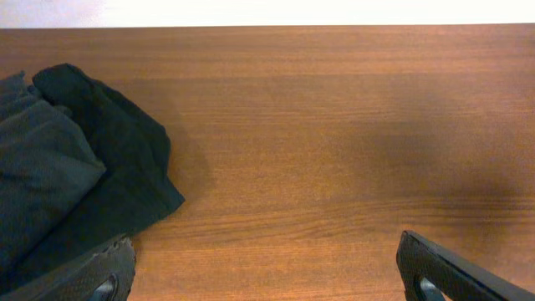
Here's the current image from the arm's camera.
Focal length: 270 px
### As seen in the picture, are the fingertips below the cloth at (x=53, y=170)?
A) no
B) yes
B

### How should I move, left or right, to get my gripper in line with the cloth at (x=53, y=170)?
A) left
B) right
A

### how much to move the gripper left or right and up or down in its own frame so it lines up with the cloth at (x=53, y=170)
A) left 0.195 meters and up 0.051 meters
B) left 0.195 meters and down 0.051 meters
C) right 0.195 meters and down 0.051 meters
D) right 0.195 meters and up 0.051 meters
B

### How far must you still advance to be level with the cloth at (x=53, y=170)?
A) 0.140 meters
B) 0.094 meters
A

